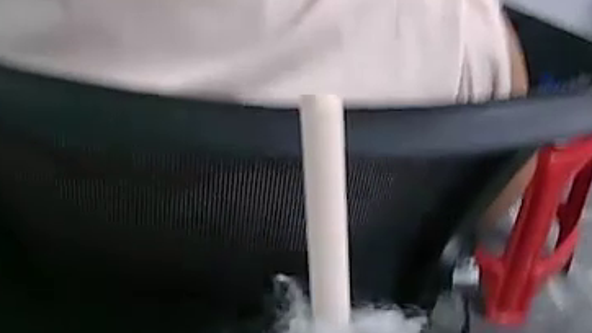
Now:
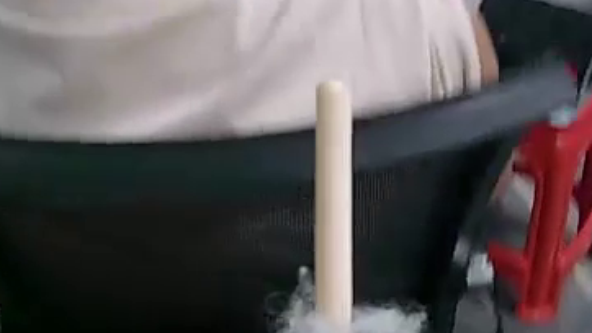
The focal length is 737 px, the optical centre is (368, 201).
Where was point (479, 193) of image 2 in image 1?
[481, 198]
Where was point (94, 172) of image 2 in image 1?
[89, 114]
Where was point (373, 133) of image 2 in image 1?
[392, 118]
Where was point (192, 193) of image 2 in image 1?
[191, 153]
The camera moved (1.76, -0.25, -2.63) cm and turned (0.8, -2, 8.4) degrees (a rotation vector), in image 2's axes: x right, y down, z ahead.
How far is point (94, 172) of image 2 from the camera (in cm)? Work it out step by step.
In image 1: (89, 114)
Lens distortion: small
With the camera's turn undone = (89, 114) rotated by (-0.8, 2, -8.4) degrees = (109, 165)
Disparity in x = 109 - 94 = 15 px
Pixels from centre = 109 - 368 = -259 px
Depth = (focal length * move right - pixels from centre * move ahead) / disparity = (737 * 1.76 - (-259) * (-2.63)) / 15 = (1297.12 - 681.17) / 15 = 615.95 / 15 = 41.1 cm
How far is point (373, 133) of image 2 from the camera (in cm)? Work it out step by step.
In image 1: (392, 118)
Lens distortion: small
With the camera's turn undone = (392, 118) rotated by (-0.8, 2, -8.4) degrees = (406, 124)
Disparity in x = 406 - 373 = 33 px
Pixels from centre = 406 - 368 = 38 px
Depth = (focal length * move right - pixels from centre * move ahead) / disparity = (737 * 1.76 - 38 * (-2.63)) / 33 = (1297.12 - (-99.94)) / 33 = 1397.06 / 33 = 42.3 cm
